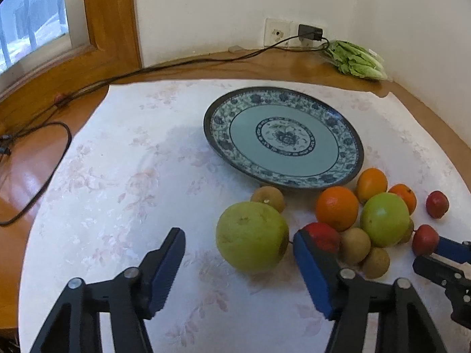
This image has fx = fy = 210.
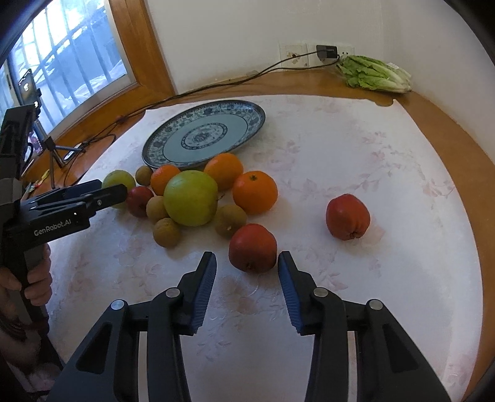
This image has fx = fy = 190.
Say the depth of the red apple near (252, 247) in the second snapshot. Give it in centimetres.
Approximately 11.2cm.
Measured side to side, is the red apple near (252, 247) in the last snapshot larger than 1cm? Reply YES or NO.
YES.
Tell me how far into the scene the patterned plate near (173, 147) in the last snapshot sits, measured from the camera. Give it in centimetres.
Approximately 24.3cm.
